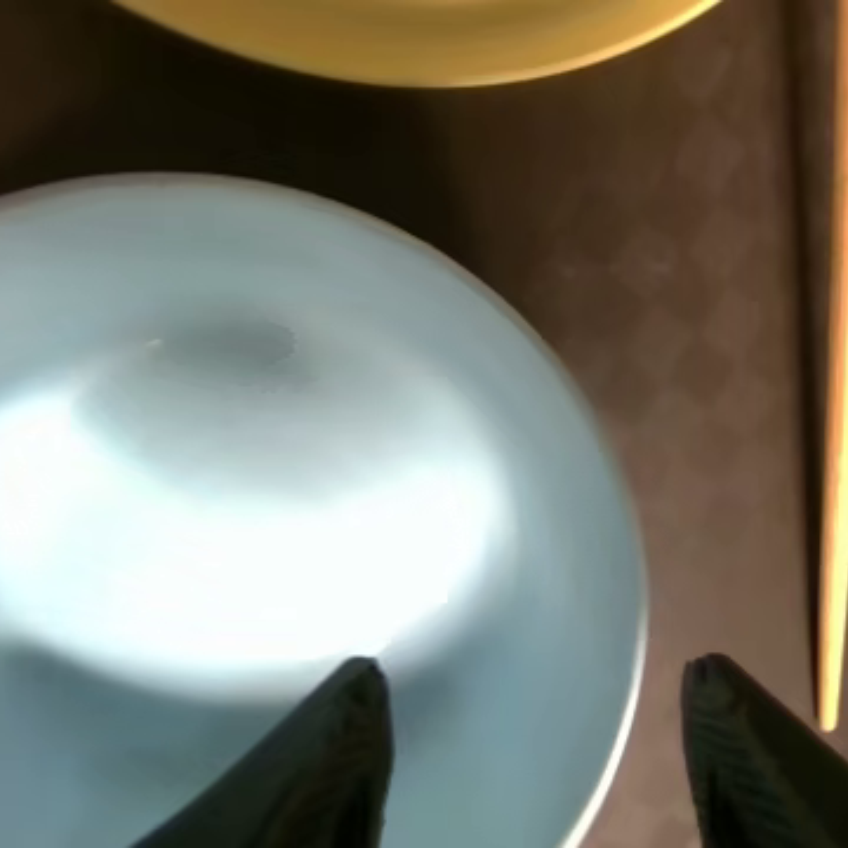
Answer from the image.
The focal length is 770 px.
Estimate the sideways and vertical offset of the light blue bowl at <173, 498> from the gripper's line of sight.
left: 2.4 in; up: 0.1 in
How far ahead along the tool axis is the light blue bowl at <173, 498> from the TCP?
1.7 in
